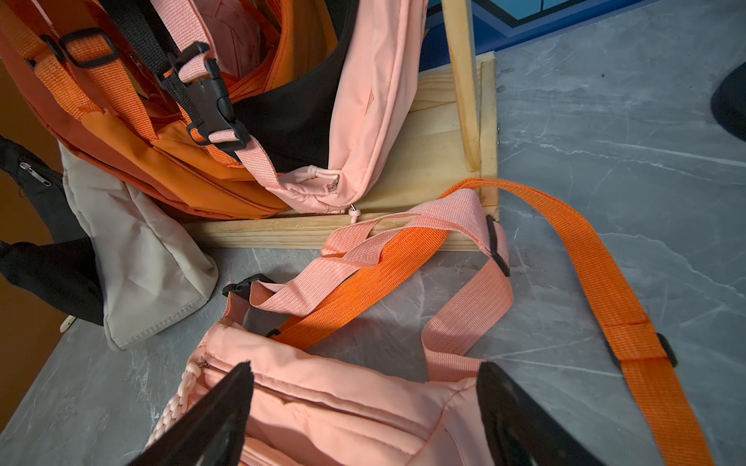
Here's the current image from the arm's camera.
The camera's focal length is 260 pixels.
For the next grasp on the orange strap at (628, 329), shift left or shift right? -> Right
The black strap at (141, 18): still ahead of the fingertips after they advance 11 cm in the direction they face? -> Yes
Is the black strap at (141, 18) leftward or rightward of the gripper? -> Left
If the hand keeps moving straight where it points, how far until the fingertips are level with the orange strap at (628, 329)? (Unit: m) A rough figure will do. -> 0.07 m
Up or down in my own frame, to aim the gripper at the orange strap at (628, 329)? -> Down
